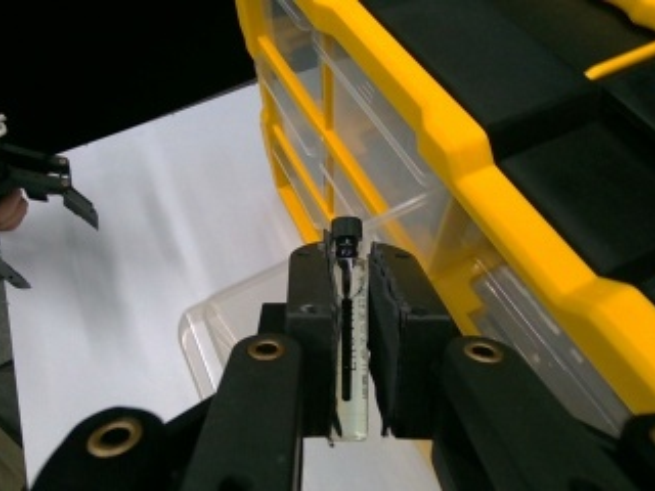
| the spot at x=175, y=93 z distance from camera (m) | 0.950 |
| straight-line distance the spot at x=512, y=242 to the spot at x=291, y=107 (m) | 0.230 |
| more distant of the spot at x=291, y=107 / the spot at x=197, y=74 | spot at x=197, y=74 |
